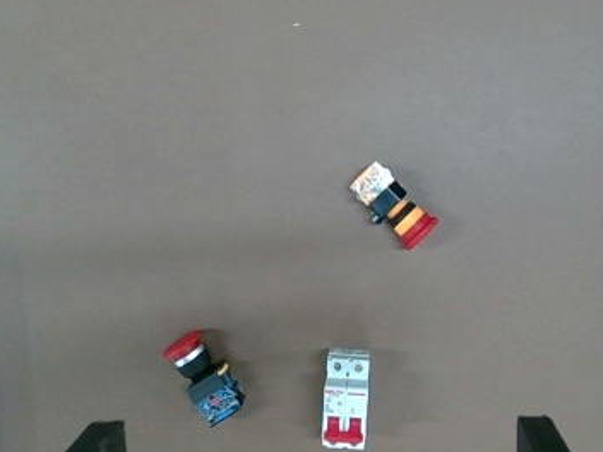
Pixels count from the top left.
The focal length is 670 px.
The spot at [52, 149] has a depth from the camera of 615 mm.
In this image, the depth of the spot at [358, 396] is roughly 540 mm.
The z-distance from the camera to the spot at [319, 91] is 584 mm.
